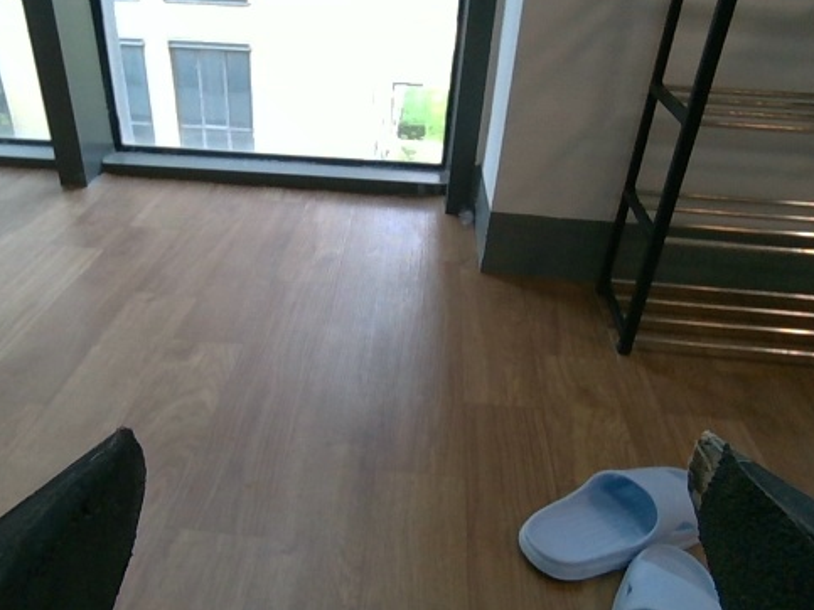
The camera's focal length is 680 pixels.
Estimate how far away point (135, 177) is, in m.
1.63
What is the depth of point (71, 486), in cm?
8.3
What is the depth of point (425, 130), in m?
1.75
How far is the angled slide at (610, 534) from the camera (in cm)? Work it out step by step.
Actual size ~ 9.6 cm
Endpoints: (593, 477), (620, 566)
Size in the image = sqrt((620 - 593)**2 + (566 - 477)**2) = 93 px
Distance from the camera = focal length * actual size / size in the image = 680 * 9.6 / 93 = 70.2 cm
